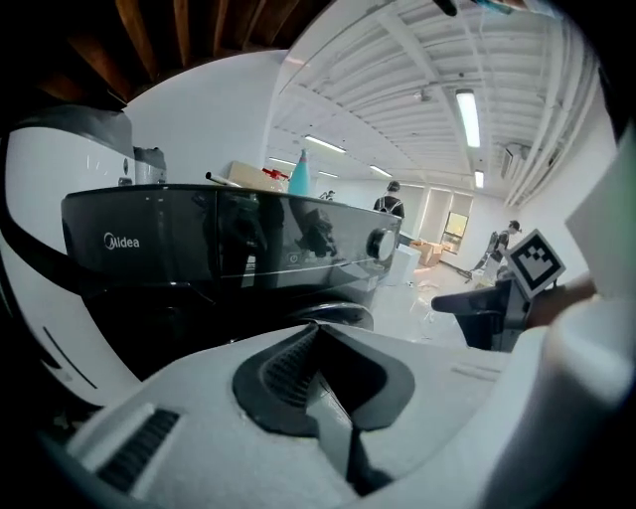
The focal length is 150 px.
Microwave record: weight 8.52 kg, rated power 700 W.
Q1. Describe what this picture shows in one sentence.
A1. A wide-angle view over a gripper shows a dark-fronted Midea microwave in a large white room, with people and boxes in the background.

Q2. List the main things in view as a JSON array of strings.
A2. ["microwave", "gripper", "black and white square marker", "blue cone-shaped object", "people", "cardboard boxes", "ceiling lights", "window"]

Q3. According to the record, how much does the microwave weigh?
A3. 8.52 kg

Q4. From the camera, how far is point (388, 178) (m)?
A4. It's about 5.37 meters away.

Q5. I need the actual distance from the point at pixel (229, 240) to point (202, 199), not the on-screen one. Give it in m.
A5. About 0.05 meters.

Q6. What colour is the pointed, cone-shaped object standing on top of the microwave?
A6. Light blue

